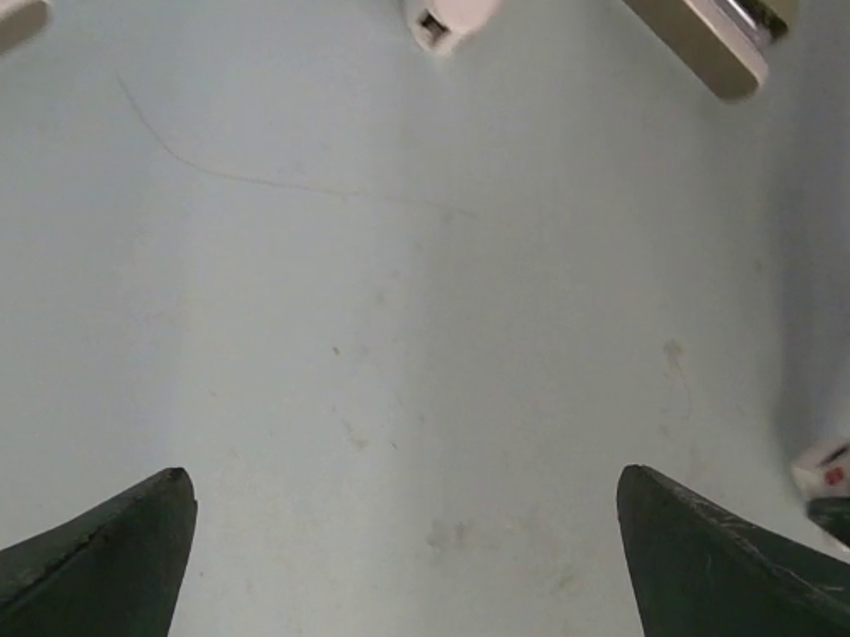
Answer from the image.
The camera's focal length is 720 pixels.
> Is 230 millimeters more than the distance from the fingertips to the box at pixel x=827, y=470? Write 1 for yes and 0 for no.
0
